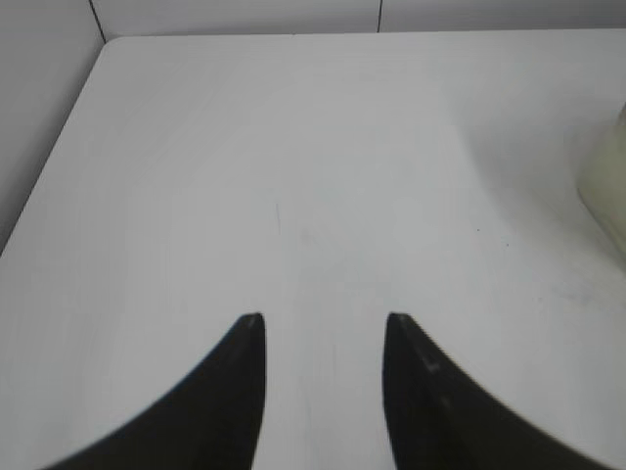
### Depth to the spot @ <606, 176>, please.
~40.1 cm

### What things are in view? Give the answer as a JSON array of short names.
["white surface", "two dark gripper fingers", "pale object at the right edge"]

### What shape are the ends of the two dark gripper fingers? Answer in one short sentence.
They taper to narrow tips.

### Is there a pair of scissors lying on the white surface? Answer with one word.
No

